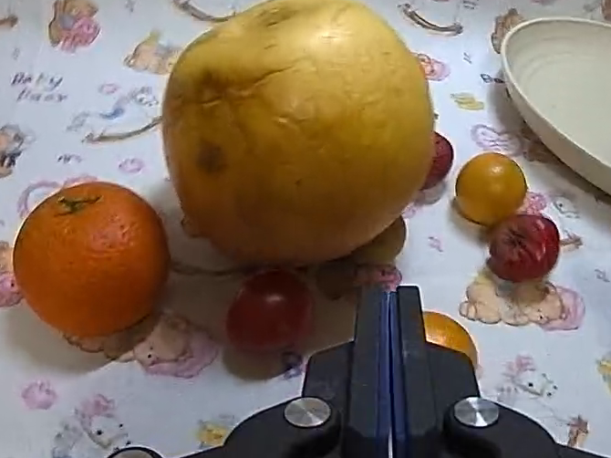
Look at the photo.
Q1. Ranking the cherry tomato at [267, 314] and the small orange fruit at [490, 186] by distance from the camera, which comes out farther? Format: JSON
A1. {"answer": "small orange fruit"}

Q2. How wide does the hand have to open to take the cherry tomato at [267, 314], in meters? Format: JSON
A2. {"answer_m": 0.025}

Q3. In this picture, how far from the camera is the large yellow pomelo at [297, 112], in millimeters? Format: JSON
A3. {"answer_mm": 140}

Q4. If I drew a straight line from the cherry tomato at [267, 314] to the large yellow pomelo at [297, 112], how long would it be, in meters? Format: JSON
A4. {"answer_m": 0.059}

